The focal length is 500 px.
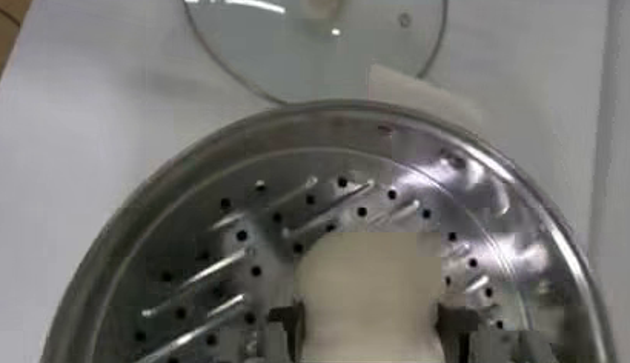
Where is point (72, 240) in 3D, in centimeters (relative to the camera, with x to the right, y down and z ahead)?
(-20.1, 5.0, 43.0)

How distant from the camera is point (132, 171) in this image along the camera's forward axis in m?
0.45

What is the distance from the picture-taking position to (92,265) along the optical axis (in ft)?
0.74

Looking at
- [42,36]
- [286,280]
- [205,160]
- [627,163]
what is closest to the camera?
[205,160]

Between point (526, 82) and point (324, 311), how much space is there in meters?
0.44

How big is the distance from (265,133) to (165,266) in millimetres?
100

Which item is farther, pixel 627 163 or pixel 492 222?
pixel 627 163

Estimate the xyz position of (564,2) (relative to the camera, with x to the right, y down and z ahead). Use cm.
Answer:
(29.9, -21.4, 58.6)

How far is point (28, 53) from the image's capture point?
0.46 meters

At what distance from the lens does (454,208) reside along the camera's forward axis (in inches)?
13.06

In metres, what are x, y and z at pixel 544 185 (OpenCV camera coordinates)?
(0.250, 0.004, 0.531)

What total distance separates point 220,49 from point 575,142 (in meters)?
0.40

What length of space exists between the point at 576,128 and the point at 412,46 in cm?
21.4

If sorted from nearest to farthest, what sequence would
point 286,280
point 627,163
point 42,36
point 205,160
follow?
point 205,160 < point 286,280 < point 42,36 < point 627,163

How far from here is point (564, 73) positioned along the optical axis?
0.57 m

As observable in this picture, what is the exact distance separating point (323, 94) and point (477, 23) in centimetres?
20.2

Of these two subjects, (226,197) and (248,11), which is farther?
(248,11)

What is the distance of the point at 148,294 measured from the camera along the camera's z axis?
0.29 meters

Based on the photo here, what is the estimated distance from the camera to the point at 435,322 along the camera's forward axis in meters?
0.22

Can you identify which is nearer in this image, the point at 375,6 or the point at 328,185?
the point at 328,185

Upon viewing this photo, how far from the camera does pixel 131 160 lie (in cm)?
45.3

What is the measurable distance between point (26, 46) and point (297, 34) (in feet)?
0.79

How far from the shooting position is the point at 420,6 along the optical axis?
21.08 inches
